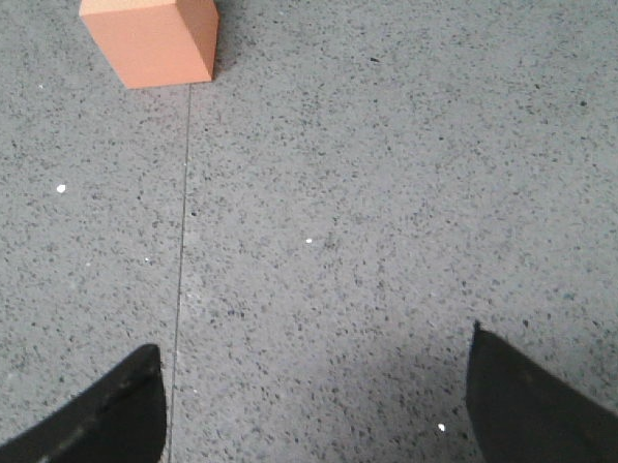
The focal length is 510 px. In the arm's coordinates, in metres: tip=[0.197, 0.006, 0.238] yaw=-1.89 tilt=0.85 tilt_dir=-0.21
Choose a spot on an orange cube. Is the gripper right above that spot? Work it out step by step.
Orange cube: at (156, 41)
Where the gripper would land: (355, 439)
Offset right in the image: about -0.105 m
Offset up in the image: about 0.224 m
Image right, in the arm's axes = (cos(yaw), sin(yaw)) = (cos(-1.89), sin(-1.89)) = (-0.314, -0.949)
Image up, in the arm's axes = (-sin(yaw), cos(yaw)) = (0.949, -0.314)
Move = offset right * image right + offset up * image up = -0.105 * (-0.314, -0.949) + 0.224 * (0.949, -0.314) = (0.246, 0.029) m
Target = tip + move = (0.197, 0.006) + (0.246, 0.029) = (0.443, 0.035) m
Length of the move = sqrt(0.246^2 + 0.029^2) = 0.248 m
Lined up (within 0.02 m)? 0.248 >= 0.02, so no
